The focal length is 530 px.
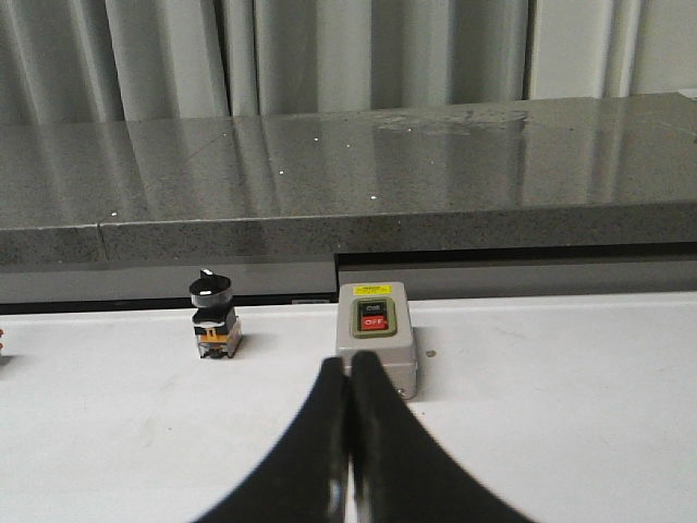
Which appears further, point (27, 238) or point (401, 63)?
point (401, 63)

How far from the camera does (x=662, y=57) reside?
102.1cm

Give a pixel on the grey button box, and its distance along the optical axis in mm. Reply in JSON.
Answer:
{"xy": [374, 332], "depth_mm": 395}

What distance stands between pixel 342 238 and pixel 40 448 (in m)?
0.29

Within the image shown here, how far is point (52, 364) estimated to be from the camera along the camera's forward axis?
47.4 cm

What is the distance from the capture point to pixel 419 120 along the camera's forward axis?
0.94m

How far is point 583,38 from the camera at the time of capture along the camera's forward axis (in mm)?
1013

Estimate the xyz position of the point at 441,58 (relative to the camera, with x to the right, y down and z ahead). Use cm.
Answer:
(19.0, -37.4, 105.9)

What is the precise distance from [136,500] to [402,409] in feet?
1.01

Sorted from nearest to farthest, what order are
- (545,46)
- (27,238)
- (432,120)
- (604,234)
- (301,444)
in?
(301,444)
(604,234)
(27,238)
(432,120)
(545,46)

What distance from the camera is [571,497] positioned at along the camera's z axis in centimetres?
31.6

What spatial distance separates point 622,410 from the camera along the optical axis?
380 mm

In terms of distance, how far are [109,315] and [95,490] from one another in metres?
0.24

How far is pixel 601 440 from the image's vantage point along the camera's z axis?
355 mm

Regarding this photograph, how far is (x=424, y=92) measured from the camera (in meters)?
1.12

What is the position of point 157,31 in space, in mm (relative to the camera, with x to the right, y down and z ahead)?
(-368, -428, 1063)

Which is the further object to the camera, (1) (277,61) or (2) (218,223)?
(1) (277,61)

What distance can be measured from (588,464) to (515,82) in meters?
0.89
